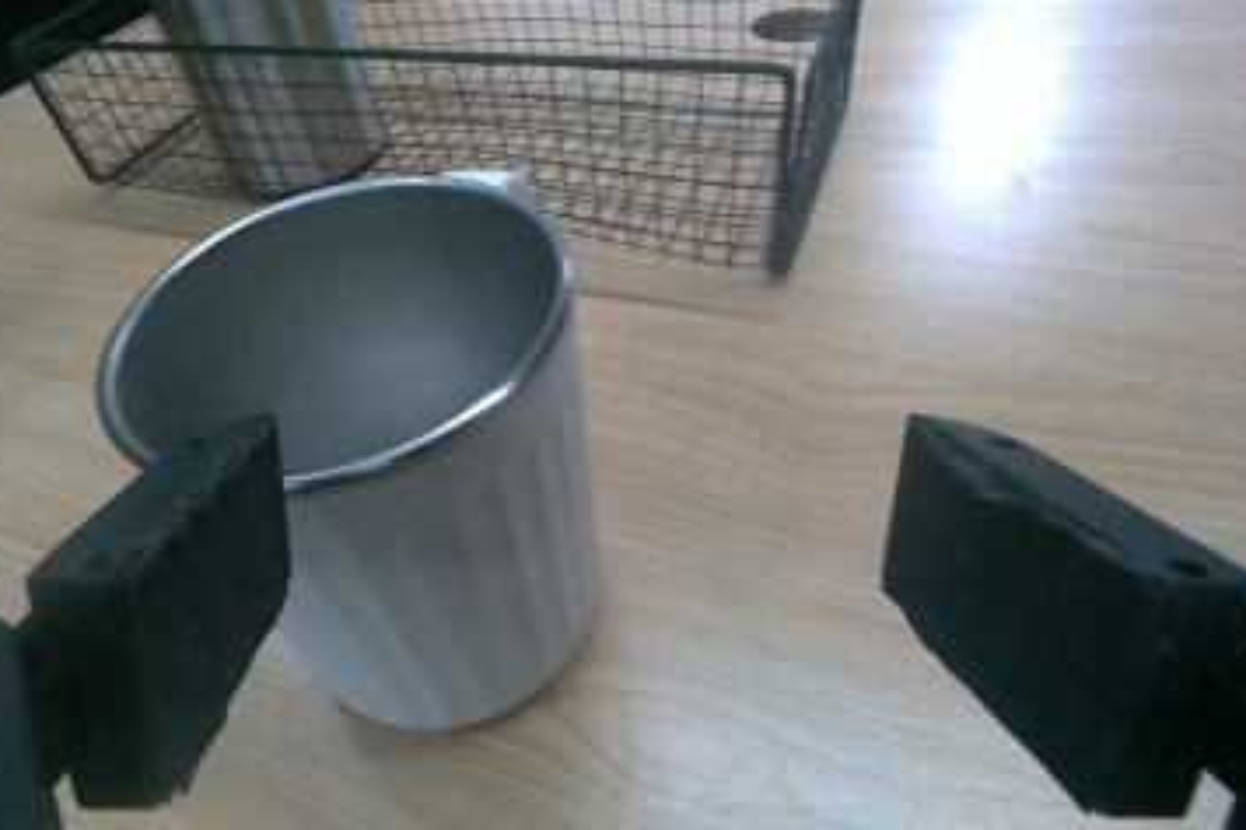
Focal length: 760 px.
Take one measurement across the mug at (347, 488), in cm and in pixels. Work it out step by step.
True span: about 11.6 cm
Edges: (320, 191), (369, 714)
Span in the image = sqrt((369 - 320)^2 + (714 - 191)^2) = 525 px
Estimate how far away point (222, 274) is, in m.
0.16
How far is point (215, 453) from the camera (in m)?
0.08
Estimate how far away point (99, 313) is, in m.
0.34
